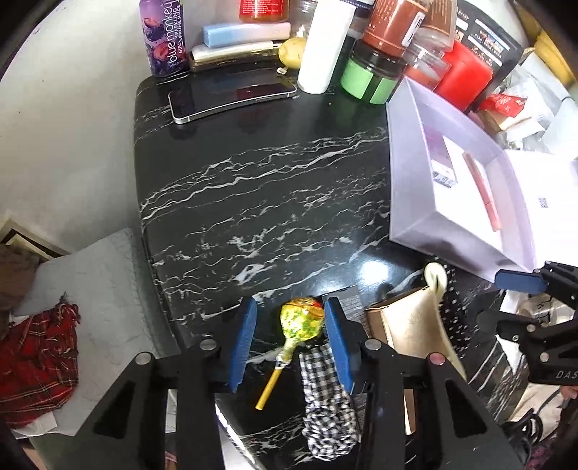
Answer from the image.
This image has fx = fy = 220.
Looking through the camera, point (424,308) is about 5 inches away.
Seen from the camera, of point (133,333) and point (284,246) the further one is point (133,333).
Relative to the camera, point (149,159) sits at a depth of 7 inches.
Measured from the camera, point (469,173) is 9 inches away.
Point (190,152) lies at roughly 7 inches from the camera.
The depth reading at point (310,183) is 7 inches.
